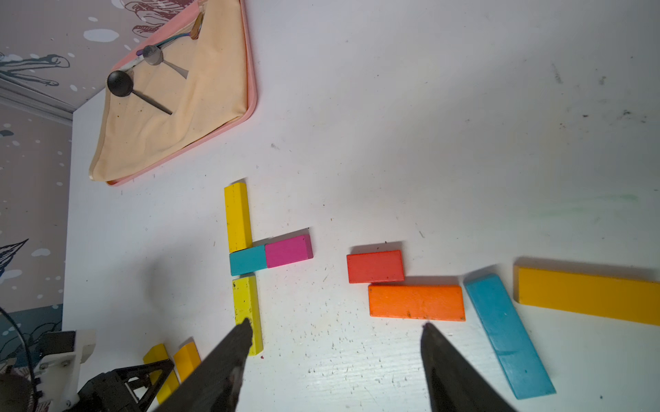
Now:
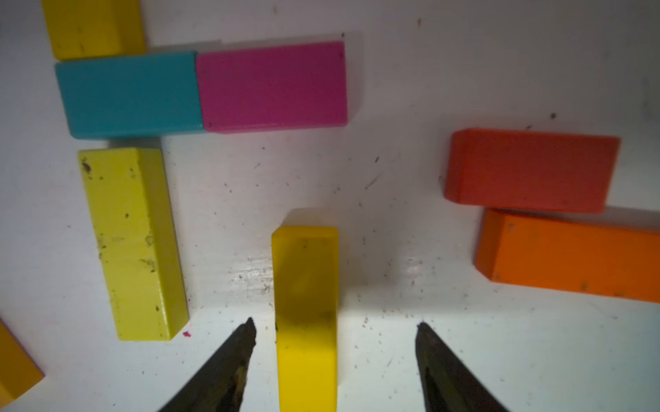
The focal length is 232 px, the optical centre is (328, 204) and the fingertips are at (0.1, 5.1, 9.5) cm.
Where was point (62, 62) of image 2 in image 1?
[231, 253]
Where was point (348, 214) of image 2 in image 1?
[318, 293]
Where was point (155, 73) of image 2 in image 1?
[254, 253]
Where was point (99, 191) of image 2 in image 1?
[236, 293]
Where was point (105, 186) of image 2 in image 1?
[238, 291]
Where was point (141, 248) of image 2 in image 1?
[247, 313]
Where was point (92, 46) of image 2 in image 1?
[238, 247]
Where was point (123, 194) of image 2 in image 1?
[243, 293]
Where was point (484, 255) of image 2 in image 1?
[369, 305]
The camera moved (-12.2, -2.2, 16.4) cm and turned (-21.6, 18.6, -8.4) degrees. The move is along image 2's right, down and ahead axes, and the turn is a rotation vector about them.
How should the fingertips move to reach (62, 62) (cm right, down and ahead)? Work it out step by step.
In image 1: (231, 253)
Lens distortion: small, but non-square pixels can throw off triangulation
Depth by eye ≈ 9.4 cm
Right of the camera ≈ -10.8 cm
Down from the camera ≈ -5.4 cm
Offset = (right, down, depth) − fingertips = (-10.8, -5.4, 9.4) − (0.1, 5.1, 9.5) = (-10.9, -10.5, -0.1) cm
Between the fingers? no
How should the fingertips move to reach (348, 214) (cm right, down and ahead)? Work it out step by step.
In image 1: (318, 293)
Lens distortion: small
Corrected for the turn = (318, 293) rotated by (21.6, -18.6, 8.4) degrees = (235, 196)
Disparity in x = 235 − 348 = -113 px
Pixels from centre = 235 − 328 = -93 px
Depth = (focal length × move right − pixels from centre × move ahead) ÷ disparity = (232 × (-12.2) − (-93) × 16.4) ÷ (-113) = (-2830.4 − (-1525.2)) ÷ (-113) = -1305.2 ÷ (-113) = 11.6 cm
Right of the camera = (x − centre x) × depth ÷ focal length = (348 − 328) × 11.6 ÷ 232 = 1.0 cm
Down from the camera = (y − centre y) × depth ÷ focal length = (214 − 204) × 11.6 ÷ 232 = 0.5 cm
Offset = (right, down, depth) − fingertips = (1.0, 0.5, 11.6) − (0.1, 5.1, 9.5) = (0.9, -4.6, 2.1) cm
Between the fingers? no
